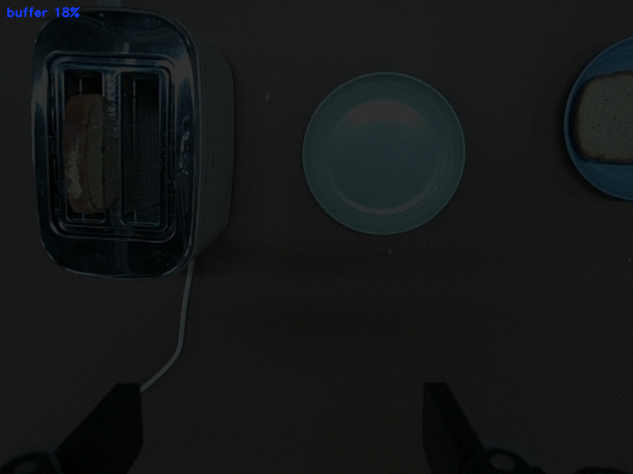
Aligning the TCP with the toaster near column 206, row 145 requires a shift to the left.
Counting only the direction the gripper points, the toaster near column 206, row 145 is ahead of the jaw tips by 30.7 centimetres.
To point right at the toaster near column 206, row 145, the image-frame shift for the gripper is up.
